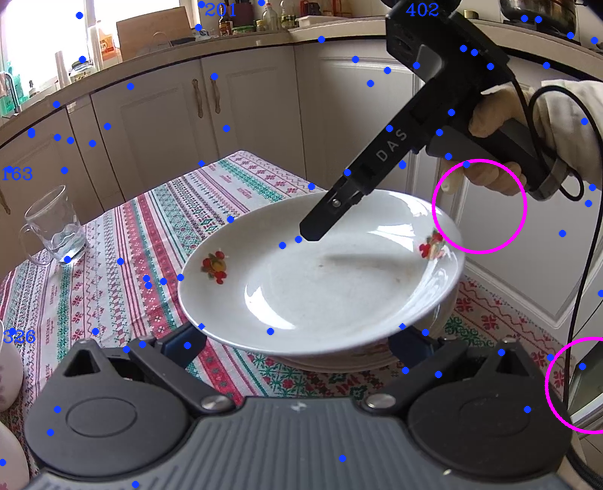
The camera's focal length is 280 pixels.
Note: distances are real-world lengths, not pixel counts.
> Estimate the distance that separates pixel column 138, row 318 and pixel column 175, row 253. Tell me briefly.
It comes to 3.7 in.
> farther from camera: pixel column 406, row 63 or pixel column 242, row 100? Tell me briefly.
The more distant is pixel column 242, row 100.
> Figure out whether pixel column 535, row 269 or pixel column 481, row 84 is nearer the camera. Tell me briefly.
Going with pixel column 481, row 84.
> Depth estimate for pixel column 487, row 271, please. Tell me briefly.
I'd estimate 27.0 in.
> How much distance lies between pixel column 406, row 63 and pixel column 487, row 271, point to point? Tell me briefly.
Roughly 28.1 in.
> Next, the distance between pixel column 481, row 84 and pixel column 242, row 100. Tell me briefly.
My estimate is 37.3 in.
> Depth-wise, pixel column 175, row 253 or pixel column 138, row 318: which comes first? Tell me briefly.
Pixel column 138, row 318.
